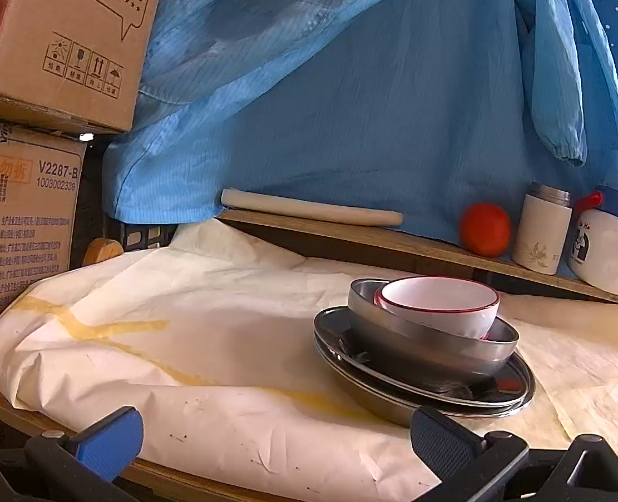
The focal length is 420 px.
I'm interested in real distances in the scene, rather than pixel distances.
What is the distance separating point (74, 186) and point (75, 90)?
102 mm

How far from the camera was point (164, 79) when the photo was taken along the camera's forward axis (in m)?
0.338

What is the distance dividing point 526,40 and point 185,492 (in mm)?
632

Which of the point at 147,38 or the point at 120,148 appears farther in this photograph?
the point at 120,148

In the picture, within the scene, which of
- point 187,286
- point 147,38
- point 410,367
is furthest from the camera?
point 187,286

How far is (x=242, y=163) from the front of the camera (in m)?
0.526

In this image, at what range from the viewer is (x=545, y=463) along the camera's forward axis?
3.13 inches

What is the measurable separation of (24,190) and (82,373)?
16.3 centimetres

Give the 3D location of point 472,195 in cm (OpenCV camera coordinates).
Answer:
(22.3, -8.0, 53.8)

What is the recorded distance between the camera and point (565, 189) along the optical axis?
20.01 inches

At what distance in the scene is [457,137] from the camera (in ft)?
1.738

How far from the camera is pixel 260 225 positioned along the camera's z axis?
53.9 cm

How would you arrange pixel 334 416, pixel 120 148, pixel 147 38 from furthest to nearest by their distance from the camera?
pixel 120 148
pixel 147 38
pixel 334 416

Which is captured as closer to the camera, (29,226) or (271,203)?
(29,226)

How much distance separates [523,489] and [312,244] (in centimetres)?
47.5

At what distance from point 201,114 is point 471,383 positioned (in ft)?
1.127

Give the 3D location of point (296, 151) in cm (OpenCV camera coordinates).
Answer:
(-1.5, -13.2, 54.0)

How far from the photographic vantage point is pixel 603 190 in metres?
0.453

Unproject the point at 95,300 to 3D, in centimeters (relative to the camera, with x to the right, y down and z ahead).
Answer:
(-15.6, 3.3, 27.6)

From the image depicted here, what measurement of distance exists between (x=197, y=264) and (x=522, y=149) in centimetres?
43.9

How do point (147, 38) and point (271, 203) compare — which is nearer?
point (147, 38)

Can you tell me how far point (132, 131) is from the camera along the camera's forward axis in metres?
0.364

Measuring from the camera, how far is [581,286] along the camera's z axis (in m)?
0.470
